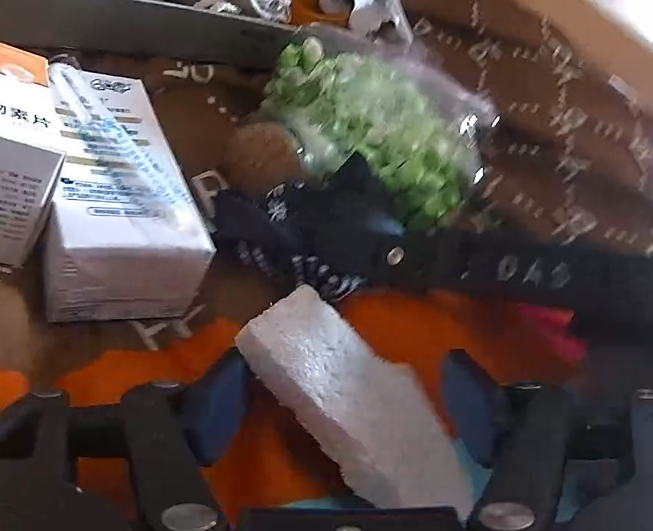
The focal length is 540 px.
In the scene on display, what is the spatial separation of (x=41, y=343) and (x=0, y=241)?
0.033 metres

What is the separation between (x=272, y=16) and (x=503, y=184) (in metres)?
0.201

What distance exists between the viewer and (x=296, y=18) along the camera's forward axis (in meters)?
0.328

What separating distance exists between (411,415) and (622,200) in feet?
1.021

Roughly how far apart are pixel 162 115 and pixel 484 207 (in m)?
0.212

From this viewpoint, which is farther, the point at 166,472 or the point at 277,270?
the point at 277,270

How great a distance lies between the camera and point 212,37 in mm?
286

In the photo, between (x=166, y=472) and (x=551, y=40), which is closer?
(x=166, y=472)

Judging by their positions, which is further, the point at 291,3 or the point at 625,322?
the point at 291,3

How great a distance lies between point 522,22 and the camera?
44.8 cm

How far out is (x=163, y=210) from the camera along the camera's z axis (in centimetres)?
17.4

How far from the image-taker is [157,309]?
178 mm

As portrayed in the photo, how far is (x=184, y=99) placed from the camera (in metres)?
0.271

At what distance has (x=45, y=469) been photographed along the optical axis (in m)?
0.067

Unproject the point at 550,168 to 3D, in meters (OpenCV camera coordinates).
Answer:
(0.174, -0.074, 0.390)

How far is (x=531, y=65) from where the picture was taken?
0.440 m

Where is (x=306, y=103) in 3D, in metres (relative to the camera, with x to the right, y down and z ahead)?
(-0.010, -0.083, 0.268)

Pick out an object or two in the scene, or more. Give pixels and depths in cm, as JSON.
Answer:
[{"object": "dark sock", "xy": [298, 232], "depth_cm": 21.0}, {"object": "wooden bed rail", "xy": [594, 35], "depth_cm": 52.4}, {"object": "white sponge", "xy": [344, 385], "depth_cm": 14.0}]
